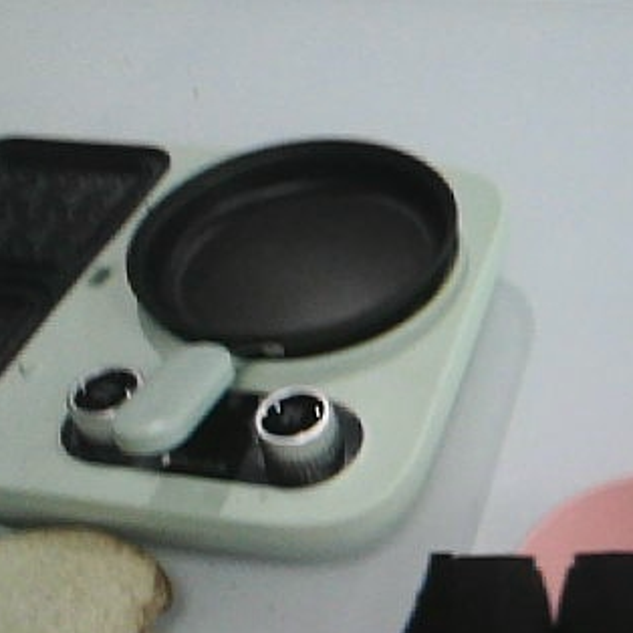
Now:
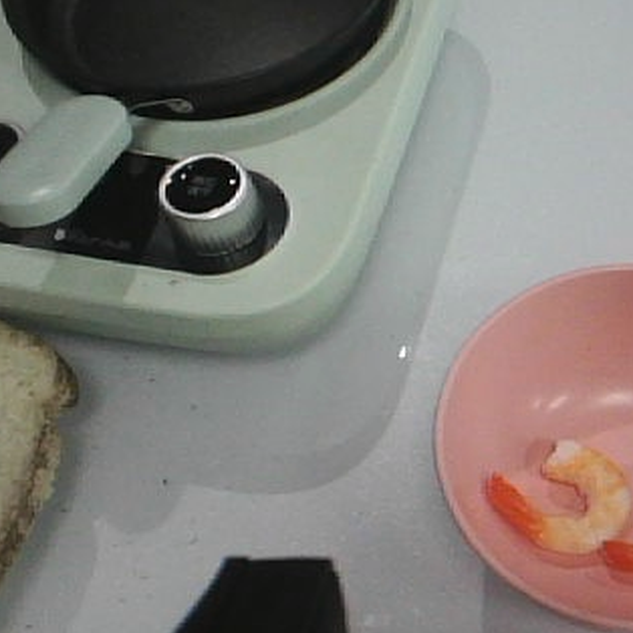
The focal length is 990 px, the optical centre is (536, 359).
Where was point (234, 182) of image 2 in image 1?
[319, 412]
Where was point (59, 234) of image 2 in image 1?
[165, 458]
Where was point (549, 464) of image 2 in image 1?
out of view
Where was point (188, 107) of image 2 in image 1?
[280, 351]
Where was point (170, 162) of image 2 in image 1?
[263, 396]
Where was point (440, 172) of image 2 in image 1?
[491, 397]
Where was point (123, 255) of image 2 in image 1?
[220, 475]
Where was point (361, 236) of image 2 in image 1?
[425, 453]
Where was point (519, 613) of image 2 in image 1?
out of view
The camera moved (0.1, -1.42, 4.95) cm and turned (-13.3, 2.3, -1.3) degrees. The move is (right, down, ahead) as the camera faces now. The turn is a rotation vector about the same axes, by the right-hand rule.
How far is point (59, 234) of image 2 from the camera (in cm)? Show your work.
Same point in image 1: (165, 458)
Lens distortion: small
Without the rotation = (165, 458) rotated by (13.3, -2.3, 1.3) degrees = (117, 218)
Parallax in x = 117 - 59 = 58 px
Pixels from centre = 117 - 536 = -419 px
Depth = (focal length * move right - pixels from centre * move ahead) / parallax = (990 * 0.1 - (-419) * 4.95) / 58 = (99 - (-2074.05)) / 58 = 2173.05 / 58 = 37.5 cm
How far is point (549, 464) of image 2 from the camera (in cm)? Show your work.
Same point in image 1: out of view, so can't triangulate
Depth ~ 37.0 cm
